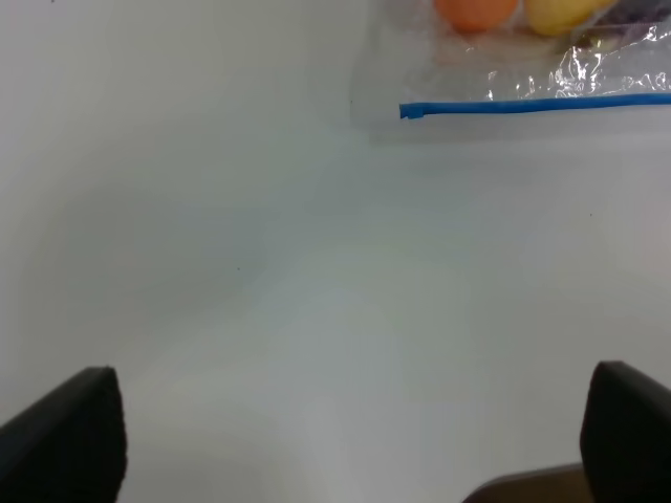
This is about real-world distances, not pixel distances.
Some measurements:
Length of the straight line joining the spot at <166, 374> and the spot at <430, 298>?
0.162 meters
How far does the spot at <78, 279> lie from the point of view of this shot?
0.385 meters
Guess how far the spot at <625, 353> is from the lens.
0.379 meters
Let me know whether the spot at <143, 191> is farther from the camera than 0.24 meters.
Yes
